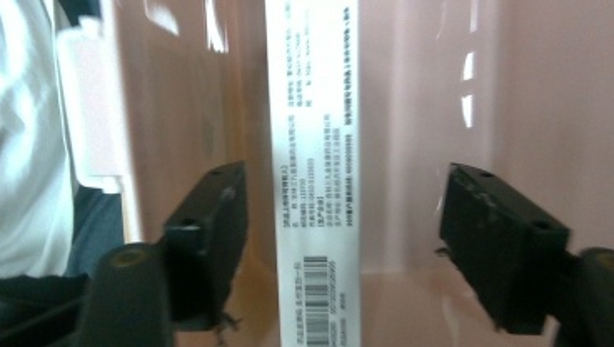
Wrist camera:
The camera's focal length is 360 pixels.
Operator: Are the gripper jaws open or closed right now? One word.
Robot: Open
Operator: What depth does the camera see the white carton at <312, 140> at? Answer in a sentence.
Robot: The white carton at <312, 140> sits about 11.4 cm away.
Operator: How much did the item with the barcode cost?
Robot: Can't tell from the photo.
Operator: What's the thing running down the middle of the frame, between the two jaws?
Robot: It's a long, narrow white box with printed text and a barcode.
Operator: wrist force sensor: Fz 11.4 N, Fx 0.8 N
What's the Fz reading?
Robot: 11.4 N
